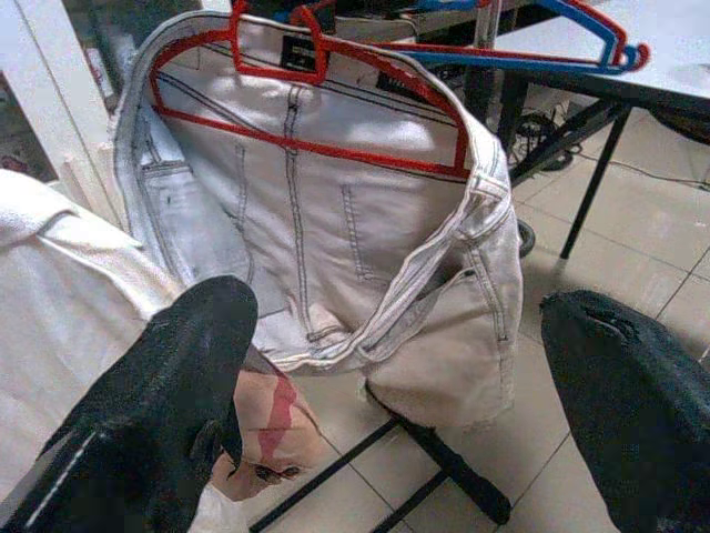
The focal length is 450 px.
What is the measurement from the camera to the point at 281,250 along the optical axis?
1.246 ft

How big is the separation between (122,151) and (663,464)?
352 millimetres

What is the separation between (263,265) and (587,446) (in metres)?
0.338

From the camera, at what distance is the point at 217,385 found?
80 mm

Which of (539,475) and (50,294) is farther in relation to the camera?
(539,475)

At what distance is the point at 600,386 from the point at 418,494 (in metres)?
0.871

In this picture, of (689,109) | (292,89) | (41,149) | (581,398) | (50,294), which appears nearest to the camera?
(581,398)

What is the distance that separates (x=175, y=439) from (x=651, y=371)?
0.233 feet

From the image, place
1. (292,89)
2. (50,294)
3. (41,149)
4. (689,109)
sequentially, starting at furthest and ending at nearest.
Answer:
(41,149) > (689,109) > (292,89) > (50,294)

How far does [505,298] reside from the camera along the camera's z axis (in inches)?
12.60

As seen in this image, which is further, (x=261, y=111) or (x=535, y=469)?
(x=535, y=469)

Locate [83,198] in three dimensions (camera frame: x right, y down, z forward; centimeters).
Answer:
(-52.3, -13.2, 84.3)

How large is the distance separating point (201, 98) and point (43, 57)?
60.4 centimetres

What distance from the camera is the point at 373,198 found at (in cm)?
32.3

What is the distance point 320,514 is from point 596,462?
2.825 feet

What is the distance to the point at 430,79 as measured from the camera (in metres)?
0.270

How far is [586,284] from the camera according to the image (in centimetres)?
121.9

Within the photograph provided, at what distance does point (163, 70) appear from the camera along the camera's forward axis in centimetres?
33.2

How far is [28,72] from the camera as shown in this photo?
0.726 m

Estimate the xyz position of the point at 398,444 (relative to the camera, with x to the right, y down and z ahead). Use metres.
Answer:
(0.077, 0.356, 0.907)

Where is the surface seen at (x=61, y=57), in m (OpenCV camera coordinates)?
(-0.500, -0.353, 0.744)

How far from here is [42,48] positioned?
725 mm

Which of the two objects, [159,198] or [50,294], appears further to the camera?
[159,198]
